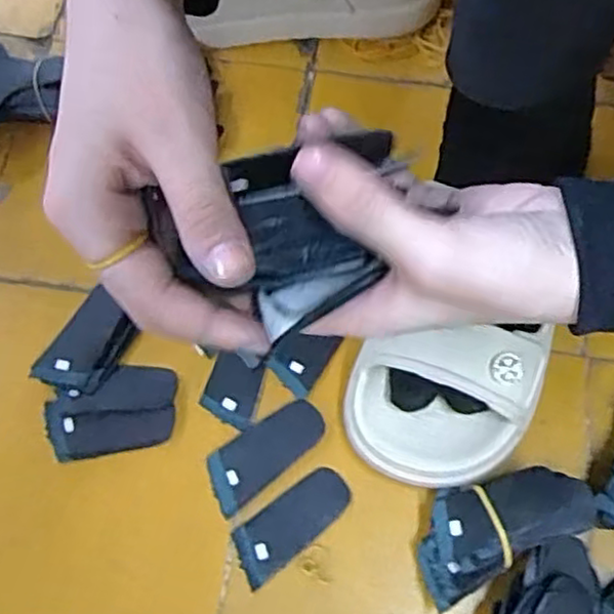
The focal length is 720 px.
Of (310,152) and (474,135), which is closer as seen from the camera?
(310,152)

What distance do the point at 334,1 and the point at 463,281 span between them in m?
0.356

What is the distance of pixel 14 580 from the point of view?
15.97 inches

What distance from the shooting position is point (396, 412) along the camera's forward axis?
402mm

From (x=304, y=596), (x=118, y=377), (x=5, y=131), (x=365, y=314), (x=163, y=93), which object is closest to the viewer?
(x=163, y=93)

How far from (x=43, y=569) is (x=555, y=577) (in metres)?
0.277

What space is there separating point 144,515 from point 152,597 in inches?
1.74

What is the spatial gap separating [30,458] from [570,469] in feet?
1.046

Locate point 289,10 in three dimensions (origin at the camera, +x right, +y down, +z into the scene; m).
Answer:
(-0.012, -0.210, 0.504)

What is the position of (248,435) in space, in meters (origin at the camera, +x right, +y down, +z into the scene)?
(-0.035, 0.076, 0.431)

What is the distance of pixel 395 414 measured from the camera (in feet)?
1.318

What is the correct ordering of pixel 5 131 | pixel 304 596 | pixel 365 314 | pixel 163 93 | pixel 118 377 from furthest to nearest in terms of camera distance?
pixel 5 131 > pixel 118 377 > pixel 304 596 > pixel 365 314 > pixel 163 93

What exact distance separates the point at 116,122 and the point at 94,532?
0.898 feet

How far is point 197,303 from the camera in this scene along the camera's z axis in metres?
0.242

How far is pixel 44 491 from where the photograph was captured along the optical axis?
428 mm

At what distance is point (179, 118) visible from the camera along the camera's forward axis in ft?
0.731

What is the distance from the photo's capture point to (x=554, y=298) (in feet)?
0.789

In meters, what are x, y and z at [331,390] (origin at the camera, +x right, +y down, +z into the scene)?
(0.015, 0.050, 0.440)

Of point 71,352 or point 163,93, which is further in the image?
point 71,352

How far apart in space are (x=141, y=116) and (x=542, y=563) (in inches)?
12.05

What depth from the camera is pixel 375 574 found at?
16.00 inches

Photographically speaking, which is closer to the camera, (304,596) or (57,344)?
(304,596)

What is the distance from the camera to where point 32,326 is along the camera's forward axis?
467 mm
